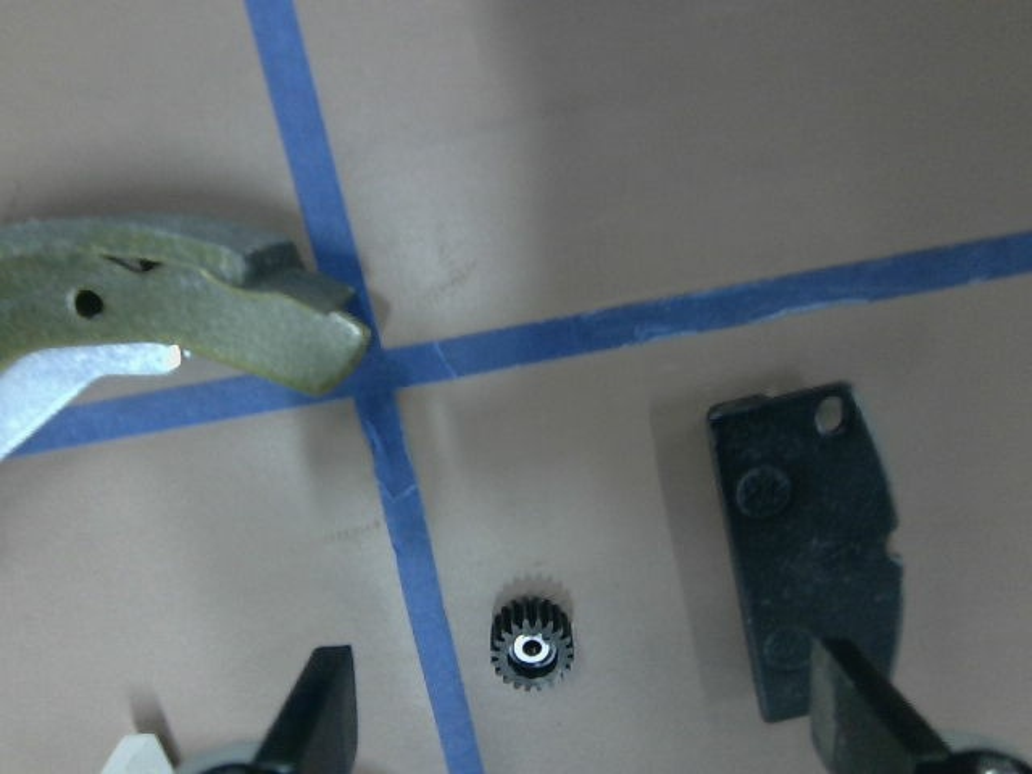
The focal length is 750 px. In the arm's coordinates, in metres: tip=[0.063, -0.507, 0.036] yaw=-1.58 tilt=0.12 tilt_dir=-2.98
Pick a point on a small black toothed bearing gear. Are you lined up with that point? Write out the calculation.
Small black toothed bearing gear: at (532, 632)
Spot straight below the gripper: (565, 574)
Error right in the picture ≈ -0.009 m
Error up in the picture ≈ -0.011 m
Picture right, in the arm's axes = (cos(yaw), sin(yaw)) = (cos(-1.58), sin(-1.58)) = (-0.009, -1.000)
Picture up, in the arm's axes = (-sin(yaw), cos(yaw)) = (1.000, -0.009)
Move = error right × picture right + error up × picture up = -0.009 × (-0.009, -1.000) + (-0.011) × (1.000, -0.009) = (-0.011, 0.009) m
Goal = tip + move = (0.063, -0.507) + (-0.011, 0.009) = (0.052, -0.498) m
Length of the move = √((-0.011)² + 0.009²) = 0.014 m
Lined up (within 0.02 m)? 0.014 < 0.02, so yes
